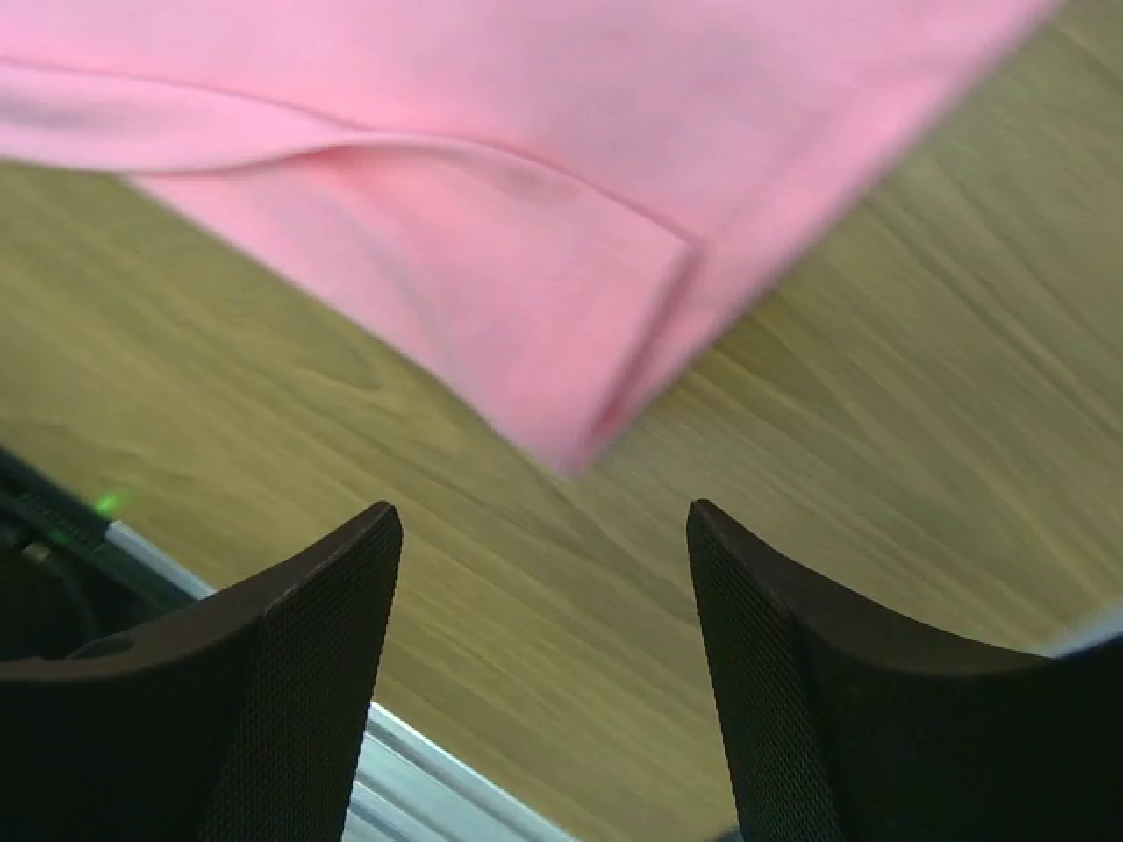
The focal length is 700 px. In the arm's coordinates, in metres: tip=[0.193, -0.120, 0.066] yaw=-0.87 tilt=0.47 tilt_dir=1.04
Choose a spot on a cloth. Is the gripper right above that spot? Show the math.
Cloth: at (544, 193)
Spot straight below the gripper: (569, 441)
Error right in the picture ≈ -0.007 m
Error up in the picture ≈ 0.061 m
Picture right, in the arm's axes = (cos(yaw), sin(yaw)) = (cos(-0.87), sin(-0.87)) = (0.645, -0.764)
Picture up, in the arm's axes = (-sin(yaw), cos(yaw)) = (0.764, 0.645)
Move = error right · picture right + error up · picture up = -0.007 · (0.645, -0.764) + 0.061 · (0.764, 0.645) = (0.042, 0.045) m
Target = tip + move = (0.193, -0.120) + (0.042, 0.045) = (0.235, -0.075) m
Distance to move = √(0.042² + 0.045²) = 0.062 m
Lined up (within 0.02 m)? 0.062 ≥ 0.02, so no
